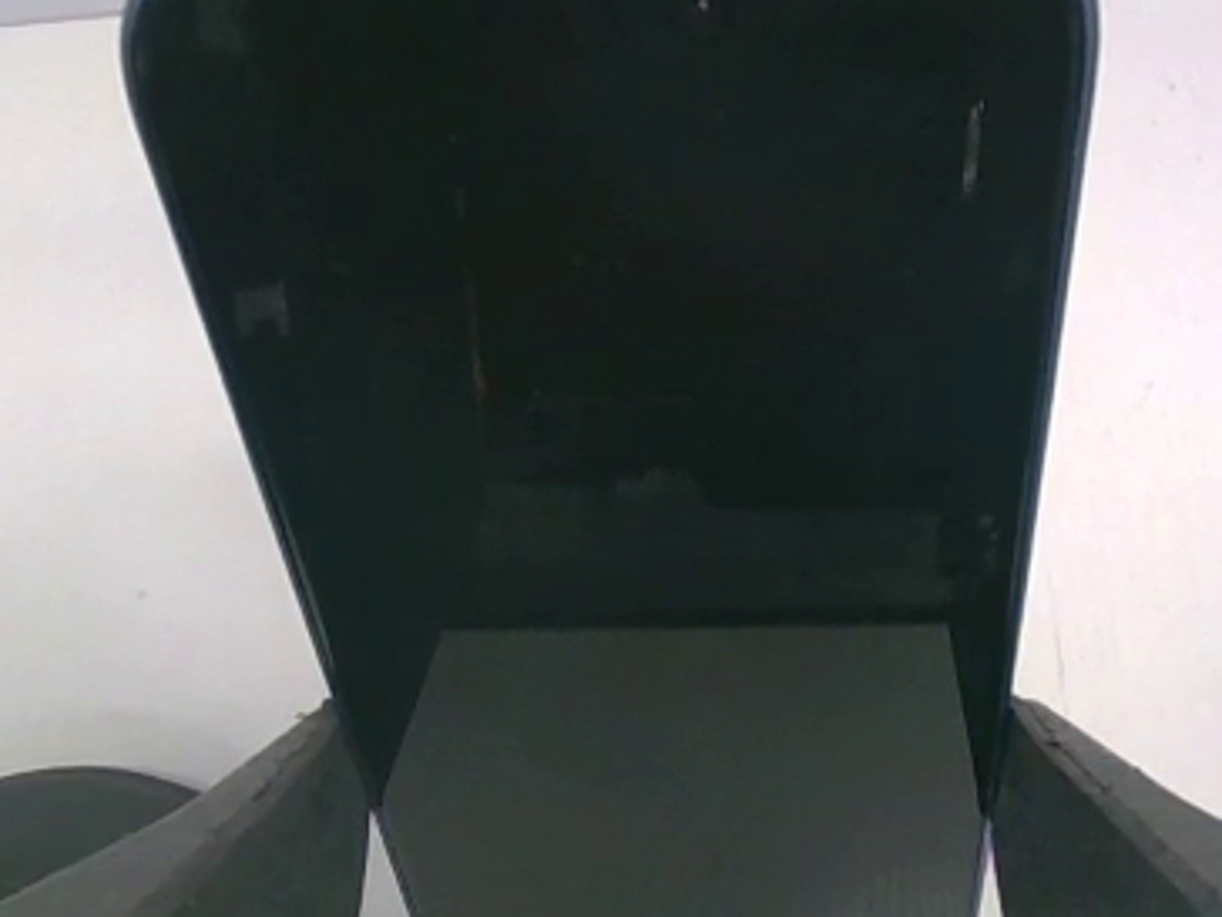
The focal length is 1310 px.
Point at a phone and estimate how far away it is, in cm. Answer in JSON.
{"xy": [619, 220], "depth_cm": 9.3}
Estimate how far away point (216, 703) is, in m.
0.249
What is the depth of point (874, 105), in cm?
8.7
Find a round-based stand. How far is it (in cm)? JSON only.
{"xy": [1, 834], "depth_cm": 22.8}
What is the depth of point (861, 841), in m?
0.142
